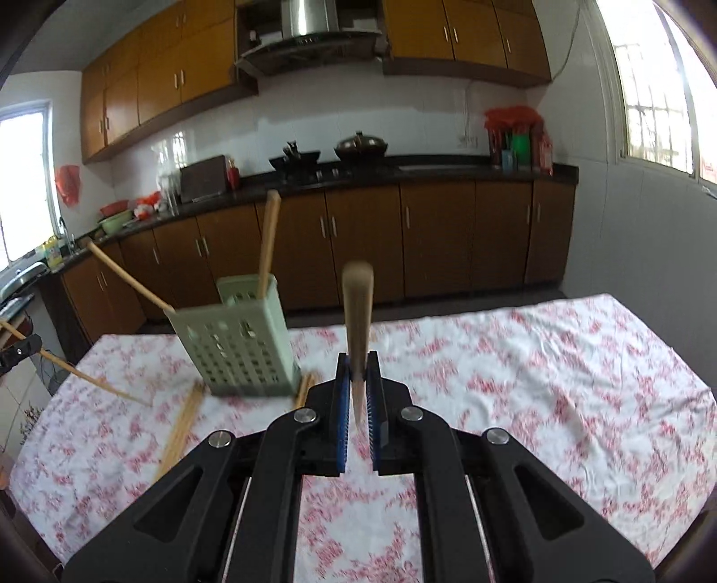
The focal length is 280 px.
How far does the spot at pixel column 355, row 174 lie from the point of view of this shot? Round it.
135 cm
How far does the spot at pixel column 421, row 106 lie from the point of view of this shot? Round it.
152 cm
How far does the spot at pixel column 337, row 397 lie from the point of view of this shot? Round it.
9 cm
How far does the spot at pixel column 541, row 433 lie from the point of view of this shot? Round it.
22 cm
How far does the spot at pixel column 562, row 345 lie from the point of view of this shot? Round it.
33 cm
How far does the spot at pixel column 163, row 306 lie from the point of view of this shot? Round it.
24 cm
